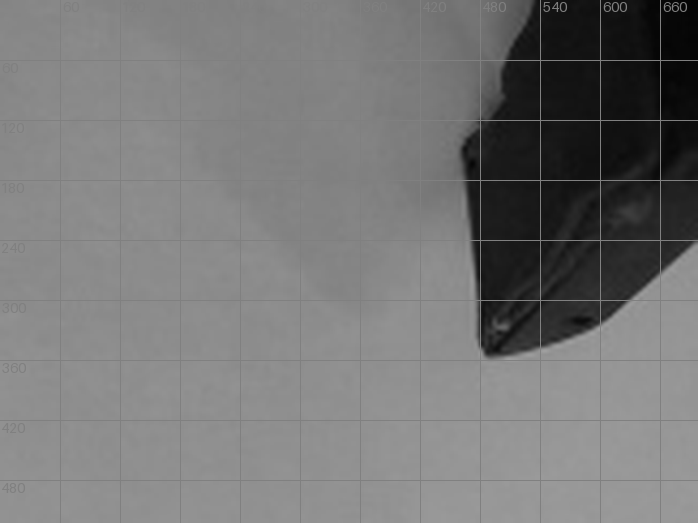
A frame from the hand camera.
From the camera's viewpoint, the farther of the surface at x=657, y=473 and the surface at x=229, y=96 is the surface at x=657, y=473.
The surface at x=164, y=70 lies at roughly 10.0 centimeters from the camera.
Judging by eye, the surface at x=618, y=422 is 12.7 centimeters from the camera.
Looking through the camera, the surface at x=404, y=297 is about 11.5 centimeters away.
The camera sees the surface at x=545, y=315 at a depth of 8.4 centimeters.
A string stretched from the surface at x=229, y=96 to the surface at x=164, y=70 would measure 0.7 centimeters.
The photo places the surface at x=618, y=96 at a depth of 6.7 centimeters.
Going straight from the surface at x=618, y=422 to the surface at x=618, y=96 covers 7.0 centimeters.
